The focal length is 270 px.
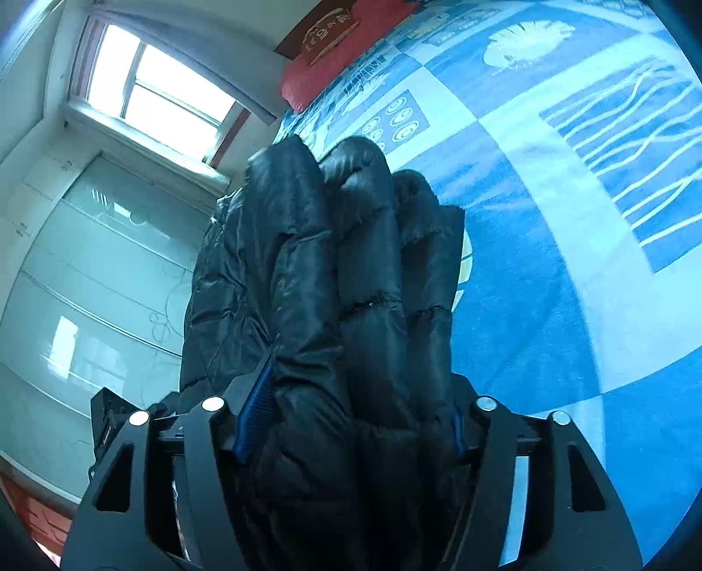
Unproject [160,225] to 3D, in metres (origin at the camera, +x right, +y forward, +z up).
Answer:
(-1.739, 1.964, 0.545)

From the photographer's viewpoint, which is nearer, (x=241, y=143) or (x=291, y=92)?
(x=291, y=92)

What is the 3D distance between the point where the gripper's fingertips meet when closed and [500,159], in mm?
160

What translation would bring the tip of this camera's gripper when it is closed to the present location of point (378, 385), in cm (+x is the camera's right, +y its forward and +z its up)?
(0.8, -4.3, 0.3)

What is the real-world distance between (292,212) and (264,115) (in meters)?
1.816

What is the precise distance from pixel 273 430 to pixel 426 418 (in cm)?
5.2

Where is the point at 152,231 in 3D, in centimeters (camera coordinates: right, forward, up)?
(-176.9, 189.4, 47.9)

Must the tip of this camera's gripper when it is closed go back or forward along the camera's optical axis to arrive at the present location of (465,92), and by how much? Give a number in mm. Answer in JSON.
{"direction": "forward", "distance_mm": 78}

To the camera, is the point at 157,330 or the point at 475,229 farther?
the point at 157,330

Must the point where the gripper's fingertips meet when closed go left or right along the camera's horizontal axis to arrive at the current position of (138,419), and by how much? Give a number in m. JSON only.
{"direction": "left", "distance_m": 0.068}

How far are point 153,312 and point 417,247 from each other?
90.08 inches

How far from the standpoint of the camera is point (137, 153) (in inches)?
62.45

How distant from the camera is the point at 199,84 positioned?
139.6cm

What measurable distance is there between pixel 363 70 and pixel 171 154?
6.415 ft

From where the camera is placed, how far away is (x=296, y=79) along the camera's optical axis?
1041 millimetres

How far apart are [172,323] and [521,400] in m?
2.323

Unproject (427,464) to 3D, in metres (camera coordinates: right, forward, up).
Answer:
(0.024, 0.070, -0.058)

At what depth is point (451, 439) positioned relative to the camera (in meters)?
0.067

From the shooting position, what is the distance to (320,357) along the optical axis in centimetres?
9.0

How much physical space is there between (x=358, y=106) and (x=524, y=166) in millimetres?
416

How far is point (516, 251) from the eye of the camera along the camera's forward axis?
0.123 metres

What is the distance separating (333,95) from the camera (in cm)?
71.2

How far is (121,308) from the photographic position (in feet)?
4.961

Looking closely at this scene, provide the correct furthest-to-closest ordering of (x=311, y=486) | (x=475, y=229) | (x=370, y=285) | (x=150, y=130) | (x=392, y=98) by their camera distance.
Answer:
(x=150, y=130)
(x=392, y=98)
(x=475, y=229)
(x=370, y=285)
(x=311, y=486)

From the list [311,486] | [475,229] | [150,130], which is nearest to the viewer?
[311,486]

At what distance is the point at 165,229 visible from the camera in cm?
199.9

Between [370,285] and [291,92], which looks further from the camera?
[291,92]
